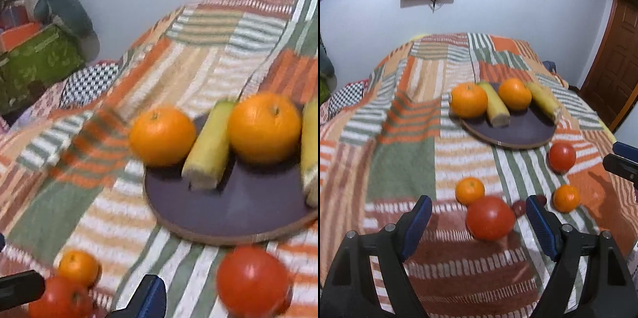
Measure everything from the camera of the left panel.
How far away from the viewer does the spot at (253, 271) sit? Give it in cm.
16.8 centimeters

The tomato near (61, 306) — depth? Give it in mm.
200 millimeters

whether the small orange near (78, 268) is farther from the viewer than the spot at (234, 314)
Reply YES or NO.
YES

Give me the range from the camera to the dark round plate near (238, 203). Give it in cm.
25.8 centimeters

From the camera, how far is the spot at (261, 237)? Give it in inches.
8.3 inches

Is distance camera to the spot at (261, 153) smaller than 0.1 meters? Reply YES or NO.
NO

